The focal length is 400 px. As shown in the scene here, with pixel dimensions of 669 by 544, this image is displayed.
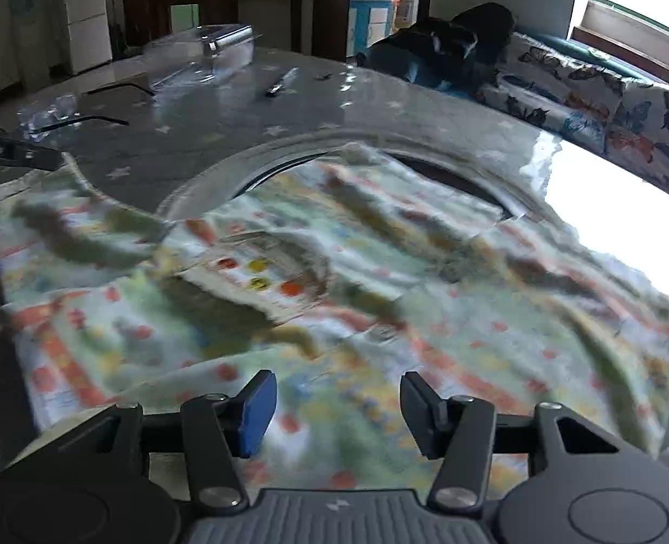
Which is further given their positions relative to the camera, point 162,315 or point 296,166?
point 296,166

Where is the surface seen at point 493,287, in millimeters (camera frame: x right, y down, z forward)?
(102, 9, 245)

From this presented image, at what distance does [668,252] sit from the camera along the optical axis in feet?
0.968

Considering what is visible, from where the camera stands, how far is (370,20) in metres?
3.036

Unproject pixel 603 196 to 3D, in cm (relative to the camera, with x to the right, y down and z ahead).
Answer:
(29.1, -8.4, 35.9)

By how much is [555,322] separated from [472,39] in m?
1.487

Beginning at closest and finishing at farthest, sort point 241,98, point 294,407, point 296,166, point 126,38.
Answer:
1. point 294,407
2. point 296,166
3. point 241,98
4. point 126,38

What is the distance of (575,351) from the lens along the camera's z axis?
20.2 cm

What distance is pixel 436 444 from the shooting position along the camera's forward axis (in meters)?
0.088

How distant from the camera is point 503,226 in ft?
0.930

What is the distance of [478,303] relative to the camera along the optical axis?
9.23 inches

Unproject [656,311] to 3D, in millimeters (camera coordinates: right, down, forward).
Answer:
(237, 27, 224)

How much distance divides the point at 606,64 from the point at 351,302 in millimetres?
1932

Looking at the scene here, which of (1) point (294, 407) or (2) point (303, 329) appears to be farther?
(2) point (303, 329)

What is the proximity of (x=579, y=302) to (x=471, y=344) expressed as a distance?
9.5 cm

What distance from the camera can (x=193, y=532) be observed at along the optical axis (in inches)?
1.82

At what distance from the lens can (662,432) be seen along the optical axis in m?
0.153

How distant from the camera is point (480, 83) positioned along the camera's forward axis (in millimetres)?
1570

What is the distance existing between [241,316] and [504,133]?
15.96 inches

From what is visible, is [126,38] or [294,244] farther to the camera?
[126,38]

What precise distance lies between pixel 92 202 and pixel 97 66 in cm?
470.2

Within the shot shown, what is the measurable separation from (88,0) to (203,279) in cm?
470.3

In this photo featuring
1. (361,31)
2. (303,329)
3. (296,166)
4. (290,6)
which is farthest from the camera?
(361,31)
